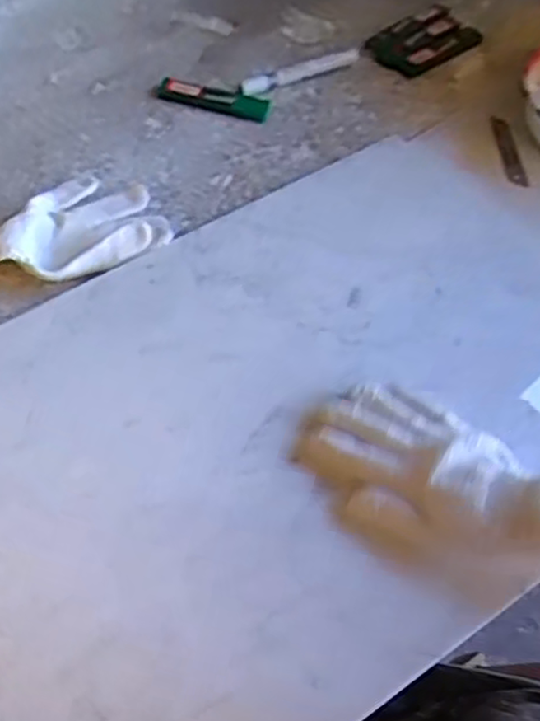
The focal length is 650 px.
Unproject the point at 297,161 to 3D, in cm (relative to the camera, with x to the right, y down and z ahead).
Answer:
(1.7, -17.9, 72.4)

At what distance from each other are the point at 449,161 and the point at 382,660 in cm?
49.6

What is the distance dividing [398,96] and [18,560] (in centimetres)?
62.0

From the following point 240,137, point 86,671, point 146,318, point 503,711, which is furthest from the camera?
point 240,137

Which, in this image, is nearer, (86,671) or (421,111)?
(86,671)

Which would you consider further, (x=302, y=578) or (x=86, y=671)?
(x=302, y=578)

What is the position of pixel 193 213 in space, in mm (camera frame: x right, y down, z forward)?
(-78, -127, 663)

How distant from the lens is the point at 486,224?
2.269 feet

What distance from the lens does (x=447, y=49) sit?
846 millimetres

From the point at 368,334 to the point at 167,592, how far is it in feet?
0.910

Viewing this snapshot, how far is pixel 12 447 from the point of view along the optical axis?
18.05 inches

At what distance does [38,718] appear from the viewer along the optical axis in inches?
13.68

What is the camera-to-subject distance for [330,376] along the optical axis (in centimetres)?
54.3

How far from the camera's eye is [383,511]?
1.555 ft

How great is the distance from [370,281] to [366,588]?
10.79 inches

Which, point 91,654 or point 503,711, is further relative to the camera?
point 503,711

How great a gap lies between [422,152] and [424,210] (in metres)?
0.085

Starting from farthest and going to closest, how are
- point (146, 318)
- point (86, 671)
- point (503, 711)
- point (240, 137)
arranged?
point (240, 137) > point (146, 318) > point (503, 711) > point (86, 671)

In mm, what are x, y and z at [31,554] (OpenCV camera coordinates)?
(-163, 133, 411)

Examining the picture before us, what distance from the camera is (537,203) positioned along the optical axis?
2.377ft

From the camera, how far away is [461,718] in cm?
45.6

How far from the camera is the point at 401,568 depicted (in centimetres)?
45.8

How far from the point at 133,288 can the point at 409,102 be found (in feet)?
1.269
